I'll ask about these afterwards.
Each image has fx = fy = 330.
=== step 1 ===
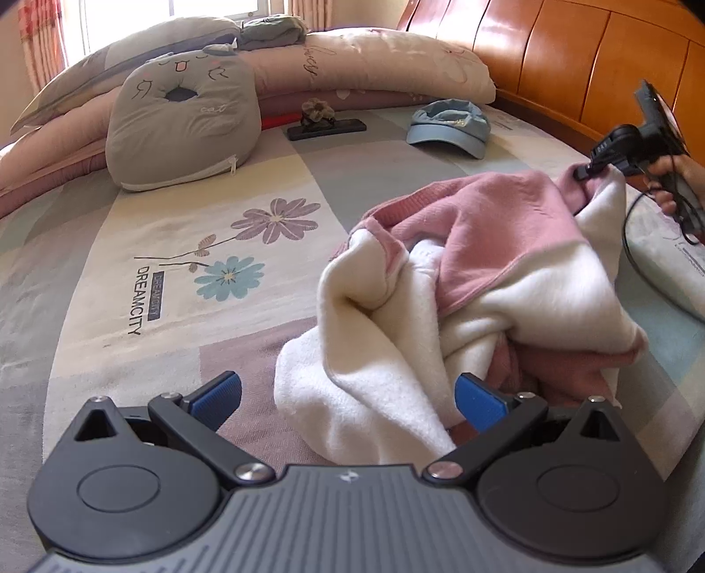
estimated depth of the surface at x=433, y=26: 1042 mm
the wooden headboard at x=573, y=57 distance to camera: 556 mm
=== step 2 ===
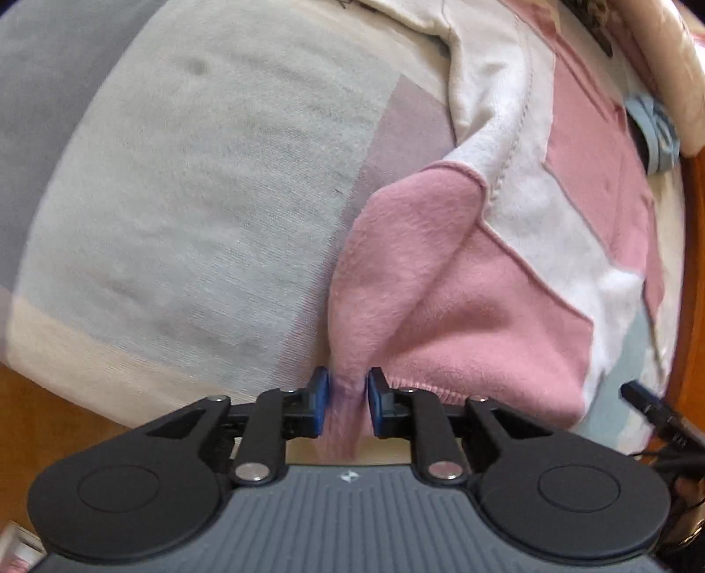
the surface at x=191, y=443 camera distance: 67 mm
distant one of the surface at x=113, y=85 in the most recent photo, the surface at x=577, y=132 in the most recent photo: the surface at x=577, y=132 in the most recent photo
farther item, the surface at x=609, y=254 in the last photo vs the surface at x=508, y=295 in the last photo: the surface at x=609, y=254 in the last photo
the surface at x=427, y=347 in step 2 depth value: 194 mm
